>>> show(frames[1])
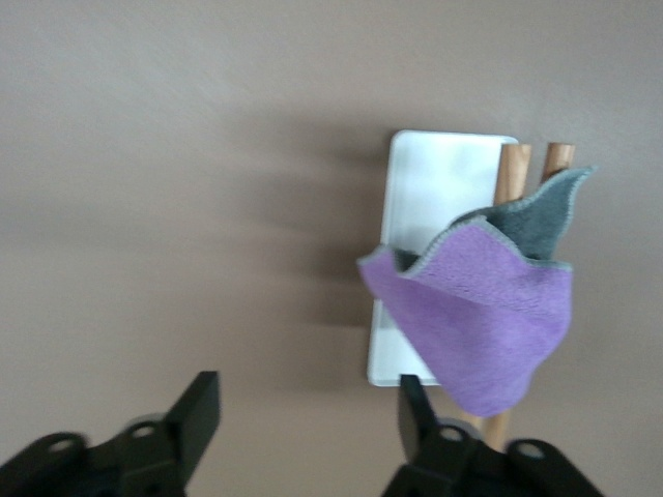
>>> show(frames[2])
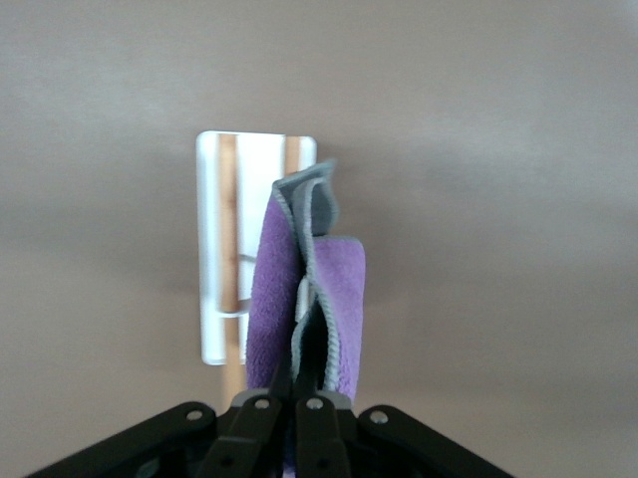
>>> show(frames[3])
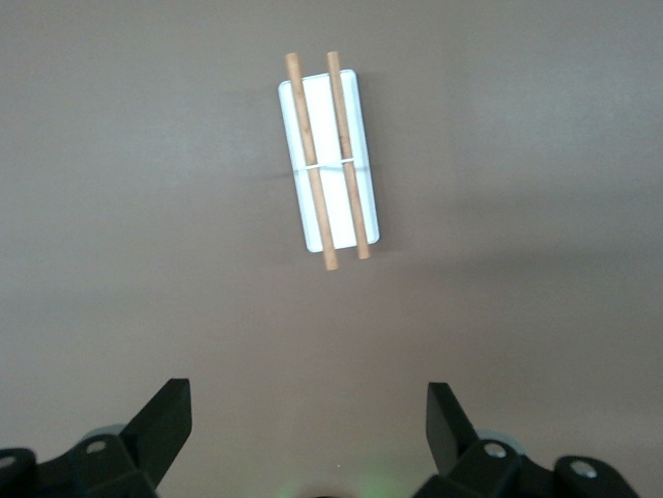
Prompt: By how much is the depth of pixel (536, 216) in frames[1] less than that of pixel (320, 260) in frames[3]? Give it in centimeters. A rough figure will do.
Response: 37 centimeters

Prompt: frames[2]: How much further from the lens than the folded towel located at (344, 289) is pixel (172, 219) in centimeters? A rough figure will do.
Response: 16 centimeters

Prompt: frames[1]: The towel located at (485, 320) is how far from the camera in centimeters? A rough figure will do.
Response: 23 centimeters

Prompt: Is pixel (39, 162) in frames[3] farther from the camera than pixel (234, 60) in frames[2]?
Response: Yes

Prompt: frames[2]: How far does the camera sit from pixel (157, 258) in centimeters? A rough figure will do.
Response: 38 centimeters

